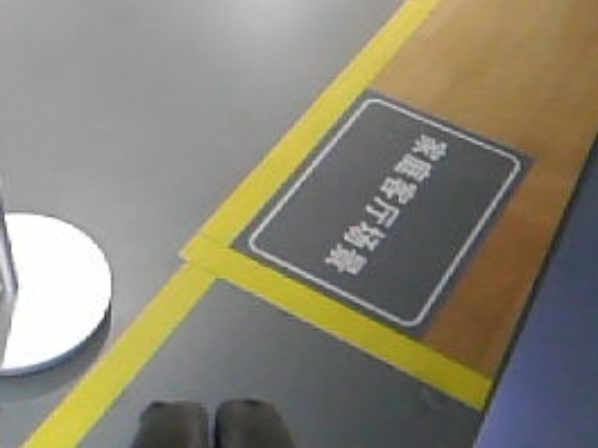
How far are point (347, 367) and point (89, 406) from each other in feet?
1.11

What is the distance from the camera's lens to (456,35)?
200.6cm

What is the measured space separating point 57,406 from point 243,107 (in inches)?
25.39

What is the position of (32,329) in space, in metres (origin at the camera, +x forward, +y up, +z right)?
(1.431, -0.138, -0.346)

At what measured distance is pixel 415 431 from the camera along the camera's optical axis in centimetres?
141.6

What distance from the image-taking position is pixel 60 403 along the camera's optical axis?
1.39 metres

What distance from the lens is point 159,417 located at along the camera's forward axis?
4.28 inches

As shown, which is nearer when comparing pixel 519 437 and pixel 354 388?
pixel 519 437

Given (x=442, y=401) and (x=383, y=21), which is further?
(x=383, y=21)

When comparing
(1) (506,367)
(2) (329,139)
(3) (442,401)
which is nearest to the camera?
(1) (506,367)

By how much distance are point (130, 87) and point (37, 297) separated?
49.9 centimetres

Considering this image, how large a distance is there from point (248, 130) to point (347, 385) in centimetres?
51.3

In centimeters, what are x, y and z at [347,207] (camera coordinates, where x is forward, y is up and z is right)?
(168.2, 2.5, 7.1)

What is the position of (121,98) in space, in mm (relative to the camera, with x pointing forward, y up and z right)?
(1816, 207, -293)

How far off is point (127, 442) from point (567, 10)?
120.0 centimetres

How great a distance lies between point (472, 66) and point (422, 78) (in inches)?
3.77

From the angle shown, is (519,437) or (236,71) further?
(236,71)

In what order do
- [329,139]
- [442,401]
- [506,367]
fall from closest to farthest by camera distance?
[506,367]
[442,401]
[329,139]

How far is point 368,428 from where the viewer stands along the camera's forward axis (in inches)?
55.61

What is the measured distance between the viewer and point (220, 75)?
6.160ft

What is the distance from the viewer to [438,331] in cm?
153.3

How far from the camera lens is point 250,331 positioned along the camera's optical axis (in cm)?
150.3

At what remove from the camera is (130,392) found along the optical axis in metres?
1.42
